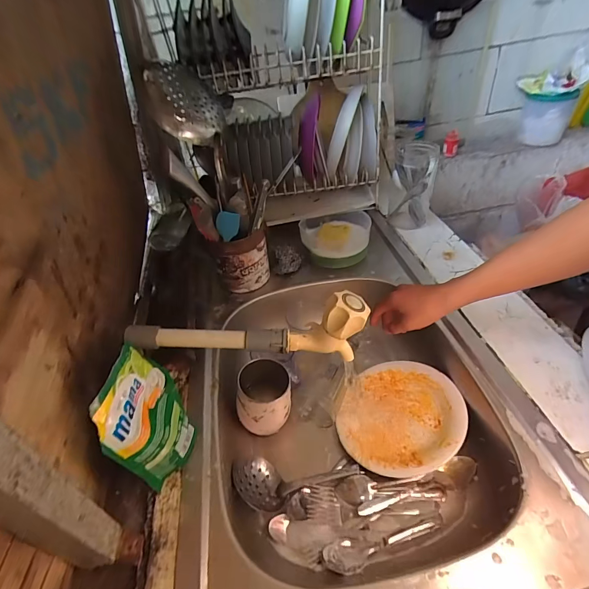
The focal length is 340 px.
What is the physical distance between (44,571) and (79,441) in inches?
4.27

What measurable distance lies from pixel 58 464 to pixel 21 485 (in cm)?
11.5

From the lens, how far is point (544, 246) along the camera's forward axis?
0.40 metres

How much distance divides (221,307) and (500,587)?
539mm

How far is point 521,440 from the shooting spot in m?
0.42

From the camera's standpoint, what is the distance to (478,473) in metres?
0.47

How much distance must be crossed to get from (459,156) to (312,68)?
0.66m

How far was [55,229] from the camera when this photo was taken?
0.36m

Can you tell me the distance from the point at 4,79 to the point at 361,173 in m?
0.68

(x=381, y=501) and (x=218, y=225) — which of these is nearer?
(x=381, y=501)

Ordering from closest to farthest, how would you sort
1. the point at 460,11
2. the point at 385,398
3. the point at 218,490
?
the point at 218,490 → the point at 385,398 → the point at 460,11

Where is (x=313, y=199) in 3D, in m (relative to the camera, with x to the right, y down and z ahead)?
(0.052, -0.254, 0.901)

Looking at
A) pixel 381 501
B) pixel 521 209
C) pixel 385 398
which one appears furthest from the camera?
pixel 521 209

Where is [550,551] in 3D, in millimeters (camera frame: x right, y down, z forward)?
(255, 255, 335)

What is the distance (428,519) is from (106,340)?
498 mm

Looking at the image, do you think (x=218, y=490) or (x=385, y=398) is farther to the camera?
(x=385, y=398)

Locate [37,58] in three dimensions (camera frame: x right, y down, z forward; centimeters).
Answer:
(-28.0, -25.6, 36.6)

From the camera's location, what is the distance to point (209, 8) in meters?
0.63

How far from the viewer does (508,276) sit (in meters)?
0.43

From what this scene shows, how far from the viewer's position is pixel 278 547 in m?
0.44

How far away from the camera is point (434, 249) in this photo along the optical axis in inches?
28.57

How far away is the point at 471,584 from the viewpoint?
320 millimetres

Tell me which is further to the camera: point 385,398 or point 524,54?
point 524,54
